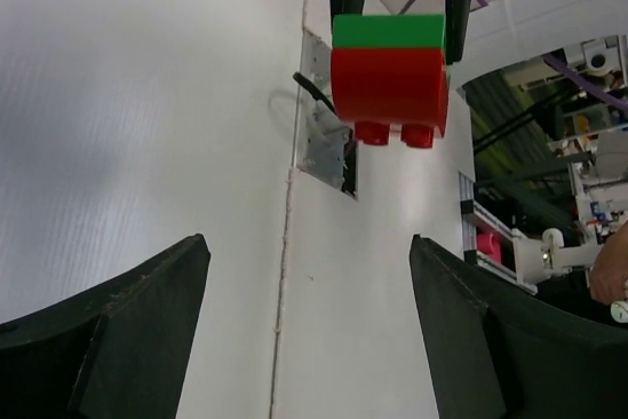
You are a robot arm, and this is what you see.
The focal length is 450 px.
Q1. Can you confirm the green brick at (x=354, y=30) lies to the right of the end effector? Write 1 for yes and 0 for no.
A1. 1

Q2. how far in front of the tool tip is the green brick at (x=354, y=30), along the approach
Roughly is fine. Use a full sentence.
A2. Measured along the approach axis, the fingertips are short of the green brick at (x=354, y=30) by 3 centimetres.

